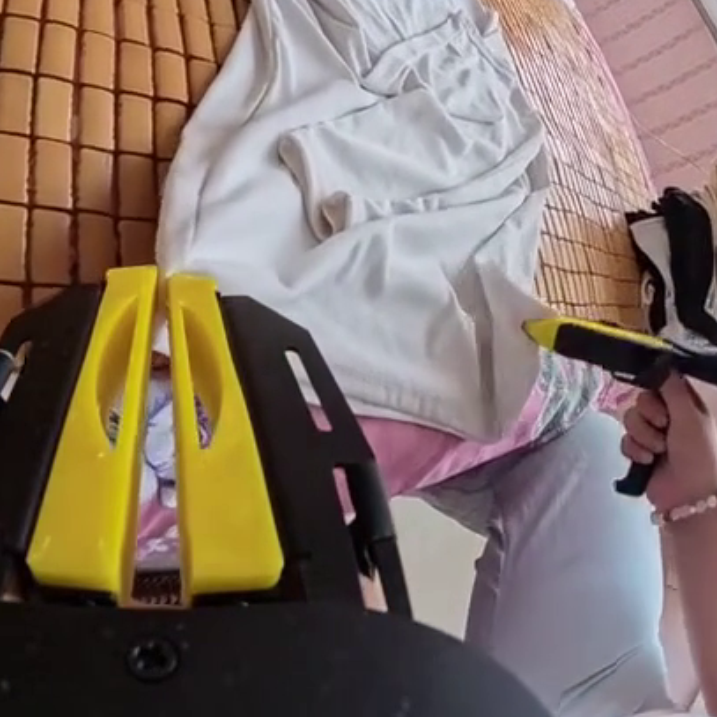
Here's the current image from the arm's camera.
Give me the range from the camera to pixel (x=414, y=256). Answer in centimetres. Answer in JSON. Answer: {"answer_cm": 40.7}
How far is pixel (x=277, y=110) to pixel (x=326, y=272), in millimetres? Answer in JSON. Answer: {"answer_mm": 124}
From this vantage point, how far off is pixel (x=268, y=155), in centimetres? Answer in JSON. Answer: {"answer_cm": 31.5}
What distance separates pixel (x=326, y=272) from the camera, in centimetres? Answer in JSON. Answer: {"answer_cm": 33.4}
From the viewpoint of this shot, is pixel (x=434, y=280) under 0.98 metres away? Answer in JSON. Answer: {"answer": true}
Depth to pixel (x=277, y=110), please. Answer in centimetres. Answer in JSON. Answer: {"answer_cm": 32.7}
